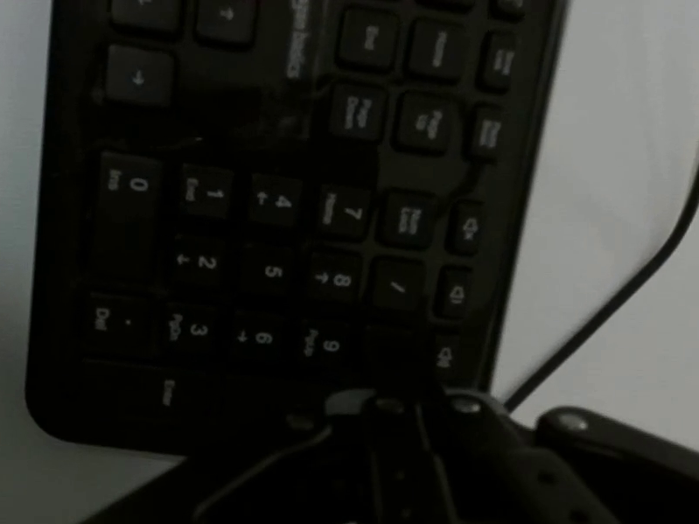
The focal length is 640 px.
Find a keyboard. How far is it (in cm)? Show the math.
Location: (290, 136)
Endpoints: (38, 226), (521, 226)
Apparent span = 521 − 38 = 483 px
True span ≈ 13.7 cm
Distance = focal length × true span / apparent span = 640 × 13.7 / 483 = 18.2 cm
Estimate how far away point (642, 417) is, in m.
0.236
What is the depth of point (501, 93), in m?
0.178
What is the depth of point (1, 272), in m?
0.186
